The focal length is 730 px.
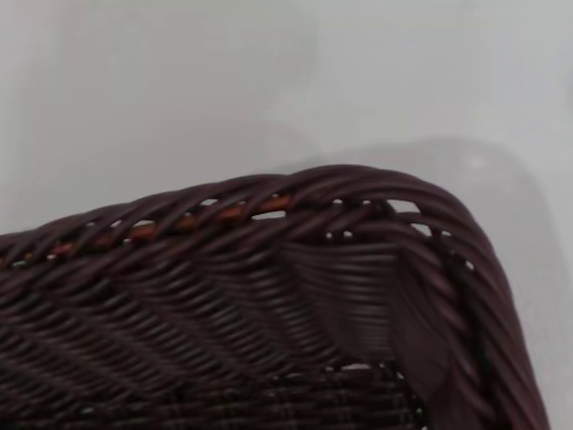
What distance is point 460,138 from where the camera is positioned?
0.292 m

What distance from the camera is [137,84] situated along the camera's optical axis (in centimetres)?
32.9

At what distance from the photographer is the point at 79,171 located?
326 mm

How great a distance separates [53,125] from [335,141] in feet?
0.419

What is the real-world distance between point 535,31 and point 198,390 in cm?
19.5

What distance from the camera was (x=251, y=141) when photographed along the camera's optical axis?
1.020 ft

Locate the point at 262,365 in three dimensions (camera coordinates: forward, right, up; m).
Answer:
(0.269, -0.009, -0.056)

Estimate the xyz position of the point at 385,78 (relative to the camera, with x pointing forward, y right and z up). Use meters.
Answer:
(0.304, 0.041, 0.057)

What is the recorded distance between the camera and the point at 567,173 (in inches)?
11.01

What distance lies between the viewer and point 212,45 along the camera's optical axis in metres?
0.324

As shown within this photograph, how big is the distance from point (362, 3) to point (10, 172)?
0.563ft

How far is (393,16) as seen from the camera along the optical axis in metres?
0.309

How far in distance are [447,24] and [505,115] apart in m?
0.046

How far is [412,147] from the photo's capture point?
295mm

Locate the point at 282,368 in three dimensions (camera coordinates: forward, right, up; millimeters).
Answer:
(271, -1, -57)

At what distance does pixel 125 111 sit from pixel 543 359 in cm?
20.3

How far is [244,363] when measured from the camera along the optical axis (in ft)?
0.876

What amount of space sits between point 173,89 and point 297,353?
0.133m
